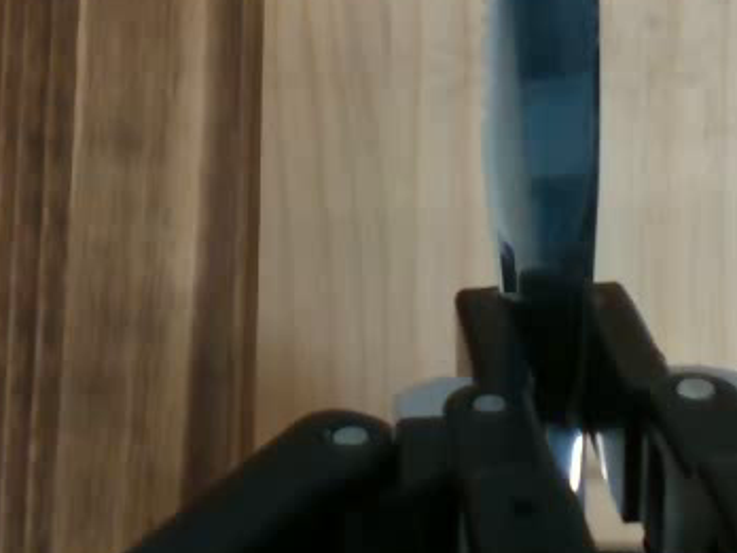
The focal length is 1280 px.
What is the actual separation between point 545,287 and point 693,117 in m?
0.255

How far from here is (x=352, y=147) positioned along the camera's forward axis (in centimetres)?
44.1

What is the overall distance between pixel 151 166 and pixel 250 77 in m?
0.036

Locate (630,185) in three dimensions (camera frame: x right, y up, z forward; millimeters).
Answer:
(86, 30, 422)

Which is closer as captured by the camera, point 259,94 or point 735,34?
point 259,94

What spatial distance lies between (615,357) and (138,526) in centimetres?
19.3

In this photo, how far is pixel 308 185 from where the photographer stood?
0.442m

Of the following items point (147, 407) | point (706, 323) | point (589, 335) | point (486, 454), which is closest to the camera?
point (486, 454)

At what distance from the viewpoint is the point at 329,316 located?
436 mm

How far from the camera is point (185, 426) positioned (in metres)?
0.331

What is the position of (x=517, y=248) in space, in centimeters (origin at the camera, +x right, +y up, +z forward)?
(2.2, 0.4, 18.7)

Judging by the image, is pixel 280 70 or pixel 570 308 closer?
pixel 570 308

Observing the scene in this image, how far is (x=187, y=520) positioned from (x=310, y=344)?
30.8 cm

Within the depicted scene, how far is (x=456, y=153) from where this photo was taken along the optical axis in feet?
1.422

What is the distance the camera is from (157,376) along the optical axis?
0.333m

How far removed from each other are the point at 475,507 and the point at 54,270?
0.241 meters

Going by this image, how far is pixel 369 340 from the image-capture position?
43.1 cm

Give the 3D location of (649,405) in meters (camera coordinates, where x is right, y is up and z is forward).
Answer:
(0.033, -0.015, 0.152)

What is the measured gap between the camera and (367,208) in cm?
43.7

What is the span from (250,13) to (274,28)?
10.8 cm

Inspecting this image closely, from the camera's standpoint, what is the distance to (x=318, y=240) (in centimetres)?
43.9

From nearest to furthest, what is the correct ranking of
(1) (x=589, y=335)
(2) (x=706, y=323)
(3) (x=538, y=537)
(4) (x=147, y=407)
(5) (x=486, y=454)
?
(3) (x=538, y=537)
(5) (x=486, y=454)
(1) (x=589, y=335)
(4) (x=147, y=407)
(2) (x=706, y=323)

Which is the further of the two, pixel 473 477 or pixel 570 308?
pixel 570 308
